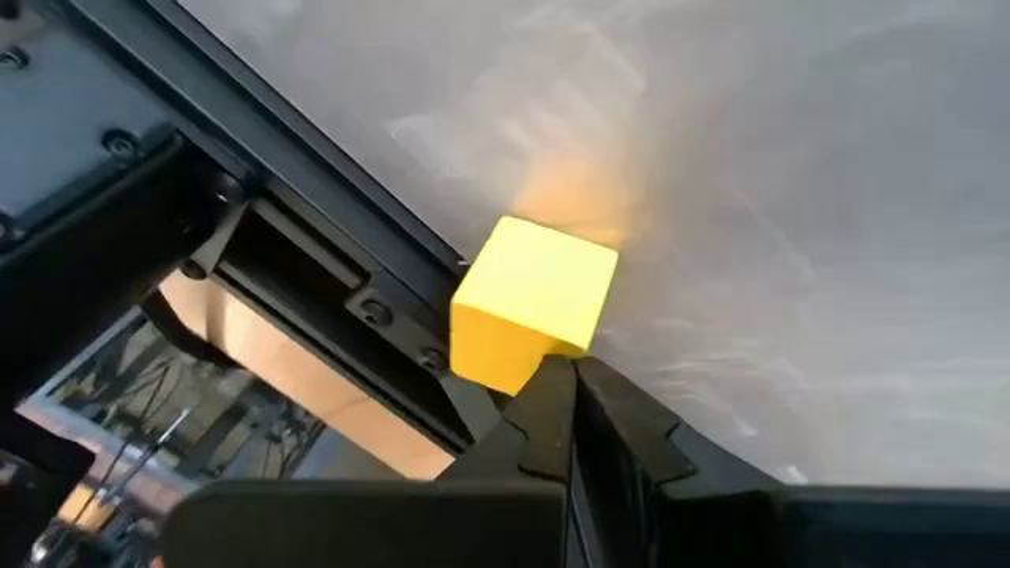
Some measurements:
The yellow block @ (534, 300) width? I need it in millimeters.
roughly 30 millimeters

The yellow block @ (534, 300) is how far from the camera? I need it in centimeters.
roughly 11.0 centimeters

